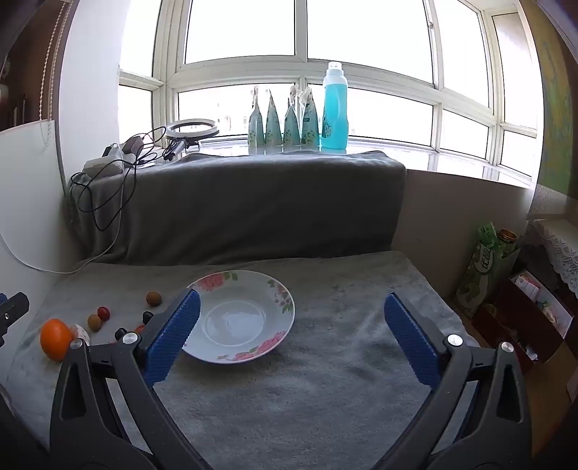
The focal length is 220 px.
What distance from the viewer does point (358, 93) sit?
1037 mm

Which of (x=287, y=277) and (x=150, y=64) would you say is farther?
(x=150, y=64)

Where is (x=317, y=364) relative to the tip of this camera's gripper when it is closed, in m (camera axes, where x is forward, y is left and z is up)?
(0.107, -0.032, -0.132)

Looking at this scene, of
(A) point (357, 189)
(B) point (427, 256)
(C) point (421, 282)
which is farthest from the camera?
(B) point (427, 256)

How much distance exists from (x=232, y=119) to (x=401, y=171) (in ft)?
3.13

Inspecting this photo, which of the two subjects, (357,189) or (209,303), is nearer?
(209,303)

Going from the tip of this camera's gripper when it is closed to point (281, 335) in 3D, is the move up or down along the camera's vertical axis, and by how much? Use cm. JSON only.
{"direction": "down", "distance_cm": 9.5}

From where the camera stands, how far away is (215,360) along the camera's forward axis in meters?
0.21

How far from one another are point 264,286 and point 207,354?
0.15m

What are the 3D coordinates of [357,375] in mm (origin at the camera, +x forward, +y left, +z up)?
(215, -79, -176)

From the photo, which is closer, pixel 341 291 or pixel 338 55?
pixel 341 291

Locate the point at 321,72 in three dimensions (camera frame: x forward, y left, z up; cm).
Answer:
(92.5, -15.5, 78.9)

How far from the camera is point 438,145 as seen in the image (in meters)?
1.14

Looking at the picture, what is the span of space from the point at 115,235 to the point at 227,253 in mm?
292

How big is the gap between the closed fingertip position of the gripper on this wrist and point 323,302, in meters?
0.23

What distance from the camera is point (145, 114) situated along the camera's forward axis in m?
0.82

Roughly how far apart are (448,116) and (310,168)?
1388 millimetres

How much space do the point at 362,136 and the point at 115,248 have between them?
125.9 centimetres

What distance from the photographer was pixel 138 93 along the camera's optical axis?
70.9 centimetres

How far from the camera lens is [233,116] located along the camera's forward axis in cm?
104.5

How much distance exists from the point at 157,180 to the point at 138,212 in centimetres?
9.1

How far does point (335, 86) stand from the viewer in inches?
23.40

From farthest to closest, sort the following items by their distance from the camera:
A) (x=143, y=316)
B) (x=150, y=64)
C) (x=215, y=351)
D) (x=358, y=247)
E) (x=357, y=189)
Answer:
(x=150, y=64)
(x=358, y=247)
(x=357, y=189)
(x=143, y=316)
(x=215, y=351)

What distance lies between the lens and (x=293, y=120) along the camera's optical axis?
2.358 ft

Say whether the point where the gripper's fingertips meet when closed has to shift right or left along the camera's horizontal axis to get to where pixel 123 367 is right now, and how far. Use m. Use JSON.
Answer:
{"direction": "left", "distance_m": 0.055}

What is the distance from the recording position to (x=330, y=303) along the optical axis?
13.25 inches

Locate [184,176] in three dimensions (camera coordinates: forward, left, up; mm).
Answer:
(380, 202, 98)
